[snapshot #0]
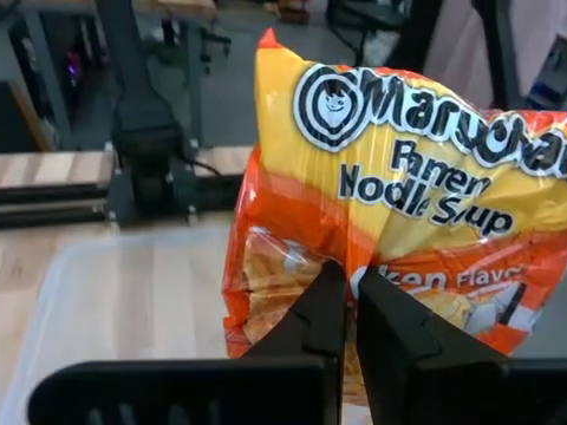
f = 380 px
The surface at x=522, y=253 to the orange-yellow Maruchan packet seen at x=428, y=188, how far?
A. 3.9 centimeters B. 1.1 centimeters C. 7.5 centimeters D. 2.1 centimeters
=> A
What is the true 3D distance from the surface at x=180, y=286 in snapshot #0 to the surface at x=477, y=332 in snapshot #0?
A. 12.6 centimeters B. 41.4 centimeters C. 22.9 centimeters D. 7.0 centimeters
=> B
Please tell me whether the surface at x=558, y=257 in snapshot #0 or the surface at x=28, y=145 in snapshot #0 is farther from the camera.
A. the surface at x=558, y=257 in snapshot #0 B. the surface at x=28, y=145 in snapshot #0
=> B
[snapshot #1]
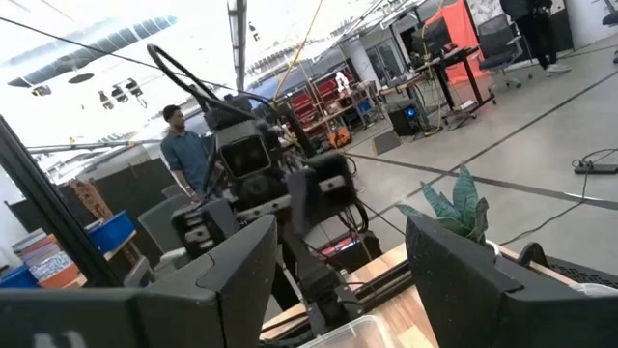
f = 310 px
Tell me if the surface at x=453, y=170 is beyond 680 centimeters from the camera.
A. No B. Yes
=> A
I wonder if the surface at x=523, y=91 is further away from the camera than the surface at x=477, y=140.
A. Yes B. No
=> A
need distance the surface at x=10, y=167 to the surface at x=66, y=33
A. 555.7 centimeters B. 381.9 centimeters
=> B
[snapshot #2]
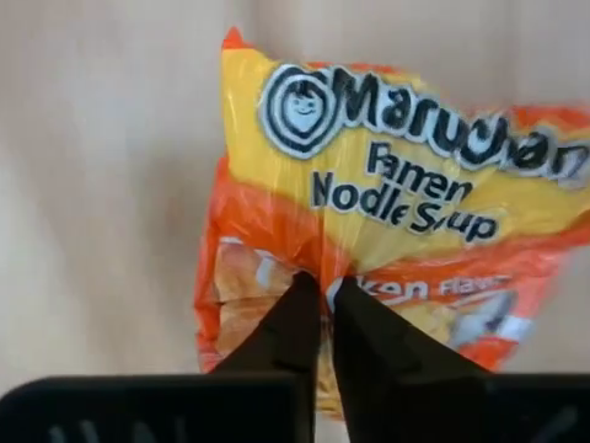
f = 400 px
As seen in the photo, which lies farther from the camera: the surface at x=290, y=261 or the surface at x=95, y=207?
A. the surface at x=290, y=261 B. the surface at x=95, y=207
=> B
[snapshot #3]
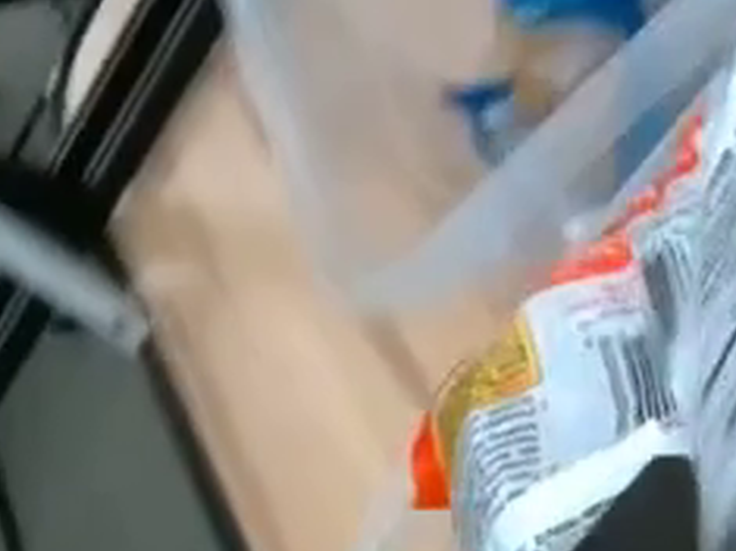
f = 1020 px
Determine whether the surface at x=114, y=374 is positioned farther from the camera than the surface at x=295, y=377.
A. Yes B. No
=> A
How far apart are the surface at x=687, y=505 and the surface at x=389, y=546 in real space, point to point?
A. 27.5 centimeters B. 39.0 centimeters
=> B
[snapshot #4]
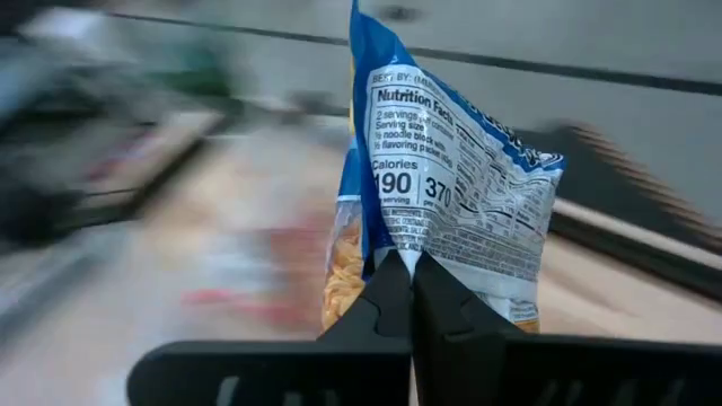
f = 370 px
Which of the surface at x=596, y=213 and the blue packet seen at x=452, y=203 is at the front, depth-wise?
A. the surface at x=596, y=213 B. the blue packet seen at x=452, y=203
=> B
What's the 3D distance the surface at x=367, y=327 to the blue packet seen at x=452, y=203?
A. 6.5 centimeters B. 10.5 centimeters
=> A
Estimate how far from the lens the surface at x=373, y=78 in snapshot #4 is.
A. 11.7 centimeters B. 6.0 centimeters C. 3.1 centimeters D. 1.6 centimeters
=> A
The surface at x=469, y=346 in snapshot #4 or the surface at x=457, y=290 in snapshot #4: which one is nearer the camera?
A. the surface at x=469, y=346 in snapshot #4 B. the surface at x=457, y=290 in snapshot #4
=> A
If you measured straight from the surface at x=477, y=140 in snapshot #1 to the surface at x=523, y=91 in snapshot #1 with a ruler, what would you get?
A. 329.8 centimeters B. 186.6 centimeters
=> B
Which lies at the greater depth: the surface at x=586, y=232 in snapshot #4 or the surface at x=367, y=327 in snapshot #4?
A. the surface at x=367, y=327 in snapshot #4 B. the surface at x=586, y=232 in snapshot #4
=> B
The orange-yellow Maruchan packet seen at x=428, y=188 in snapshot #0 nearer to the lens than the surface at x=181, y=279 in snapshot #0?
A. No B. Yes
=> B
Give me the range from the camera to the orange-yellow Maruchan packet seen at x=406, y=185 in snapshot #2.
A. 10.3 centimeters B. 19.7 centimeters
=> A
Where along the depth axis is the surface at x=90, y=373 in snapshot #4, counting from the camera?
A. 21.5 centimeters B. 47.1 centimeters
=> B
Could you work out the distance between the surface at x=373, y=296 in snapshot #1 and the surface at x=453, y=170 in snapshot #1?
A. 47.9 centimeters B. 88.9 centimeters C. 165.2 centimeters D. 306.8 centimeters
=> D
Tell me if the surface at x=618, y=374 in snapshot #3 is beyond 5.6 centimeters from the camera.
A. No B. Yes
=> B
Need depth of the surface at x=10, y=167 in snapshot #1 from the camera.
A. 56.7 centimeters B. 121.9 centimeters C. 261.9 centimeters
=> A
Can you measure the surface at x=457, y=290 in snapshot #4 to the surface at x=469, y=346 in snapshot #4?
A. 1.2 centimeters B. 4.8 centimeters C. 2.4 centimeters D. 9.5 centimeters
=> C
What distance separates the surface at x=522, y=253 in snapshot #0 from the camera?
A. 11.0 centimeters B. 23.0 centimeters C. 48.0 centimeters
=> A
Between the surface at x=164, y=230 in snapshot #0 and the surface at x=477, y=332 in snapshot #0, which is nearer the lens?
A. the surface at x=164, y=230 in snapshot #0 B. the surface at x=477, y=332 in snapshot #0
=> B
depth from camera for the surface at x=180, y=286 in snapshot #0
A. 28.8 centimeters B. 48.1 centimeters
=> B
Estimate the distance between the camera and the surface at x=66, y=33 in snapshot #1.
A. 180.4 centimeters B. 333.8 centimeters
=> B
